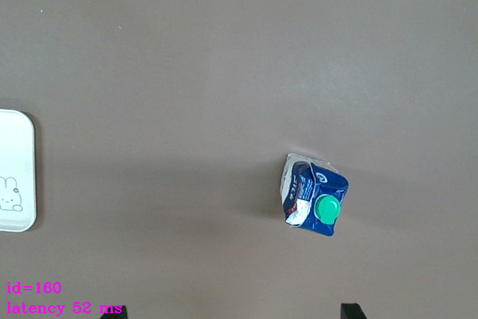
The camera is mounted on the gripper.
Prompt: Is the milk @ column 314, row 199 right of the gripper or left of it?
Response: right

